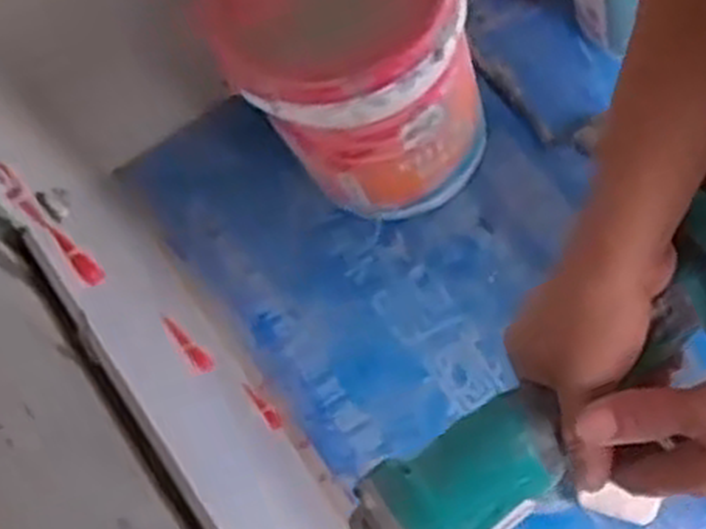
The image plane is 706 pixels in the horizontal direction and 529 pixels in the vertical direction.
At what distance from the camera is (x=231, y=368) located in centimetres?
134.2

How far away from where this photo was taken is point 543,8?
1590mm

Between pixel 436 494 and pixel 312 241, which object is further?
pixel 312 241

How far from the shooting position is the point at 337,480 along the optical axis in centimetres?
136.2

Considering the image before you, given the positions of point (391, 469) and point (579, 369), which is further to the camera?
point (391, 469)

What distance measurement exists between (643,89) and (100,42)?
1.147 metres

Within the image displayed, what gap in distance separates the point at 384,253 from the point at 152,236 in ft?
1.072

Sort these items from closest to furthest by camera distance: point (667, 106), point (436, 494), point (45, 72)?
point (667, 106), point (436, 494), point (45, 72)

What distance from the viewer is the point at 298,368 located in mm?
1437

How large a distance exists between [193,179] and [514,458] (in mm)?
1176

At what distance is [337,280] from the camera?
1.465m

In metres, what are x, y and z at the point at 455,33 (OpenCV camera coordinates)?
(0.129, -0.276, 1.236)

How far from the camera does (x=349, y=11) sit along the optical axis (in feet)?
4.066

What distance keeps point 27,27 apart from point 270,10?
34.0cm

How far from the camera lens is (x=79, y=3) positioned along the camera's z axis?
1415mm

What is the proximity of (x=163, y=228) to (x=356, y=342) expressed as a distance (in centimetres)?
33.4

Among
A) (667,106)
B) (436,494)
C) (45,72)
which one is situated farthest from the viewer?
(45,72)

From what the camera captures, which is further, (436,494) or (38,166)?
(38,166)

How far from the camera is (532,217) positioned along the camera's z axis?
1.427 m

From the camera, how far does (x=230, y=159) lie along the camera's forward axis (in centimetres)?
161.9

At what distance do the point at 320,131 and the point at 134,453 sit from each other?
2.004 ft

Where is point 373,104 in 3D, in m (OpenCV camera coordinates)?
(0.031, -0.185, 1.223)

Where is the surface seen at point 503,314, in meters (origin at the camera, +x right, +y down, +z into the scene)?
(0.214, 0.070, 1.404)
